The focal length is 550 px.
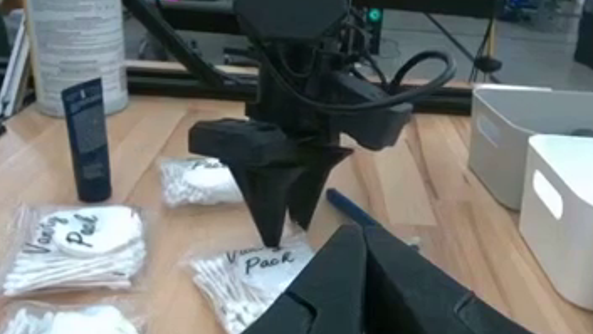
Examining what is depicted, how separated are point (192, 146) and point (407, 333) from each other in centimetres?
28.4

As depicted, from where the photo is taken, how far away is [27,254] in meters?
0.362

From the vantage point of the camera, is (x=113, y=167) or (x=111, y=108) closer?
(x=113, y=167)

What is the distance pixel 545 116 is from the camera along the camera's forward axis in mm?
570

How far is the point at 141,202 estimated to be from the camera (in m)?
0.471

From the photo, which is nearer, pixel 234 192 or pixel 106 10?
pixel 234 192

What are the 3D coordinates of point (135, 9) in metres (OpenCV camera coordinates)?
(-0.205, -0.202, 0.694)

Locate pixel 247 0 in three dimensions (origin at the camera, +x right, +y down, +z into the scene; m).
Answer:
(-0.027, -0.092, 0.298)

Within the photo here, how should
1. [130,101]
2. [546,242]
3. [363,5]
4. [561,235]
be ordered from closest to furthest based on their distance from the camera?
[561,235] < [546,242] < [130,101] < [363,5]

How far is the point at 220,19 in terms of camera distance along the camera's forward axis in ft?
3.619

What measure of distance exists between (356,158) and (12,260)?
0.346 meters

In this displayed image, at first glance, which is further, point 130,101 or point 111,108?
point 130,101

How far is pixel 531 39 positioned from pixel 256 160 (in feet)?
18.169

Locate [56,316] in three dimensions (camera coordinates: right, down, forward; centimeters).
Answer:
(-12.9, 8.0, 29.8)

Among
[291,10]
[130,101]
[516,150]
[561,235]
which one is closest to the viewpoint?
[291,10]

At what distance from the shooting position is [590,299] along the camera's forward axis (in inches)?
13.98

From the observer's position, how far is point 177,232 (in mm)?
428

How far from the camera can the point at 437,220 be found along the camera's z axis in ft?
1.548

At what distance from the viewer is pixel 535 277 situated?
398 millimetres

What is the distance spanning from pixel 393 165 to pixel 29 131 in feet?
1.314

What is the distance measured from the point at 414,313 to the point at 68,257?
0.338 meters

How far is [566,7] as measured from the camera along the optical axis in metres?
4.695

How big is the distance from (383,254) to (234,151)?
0.795 feet
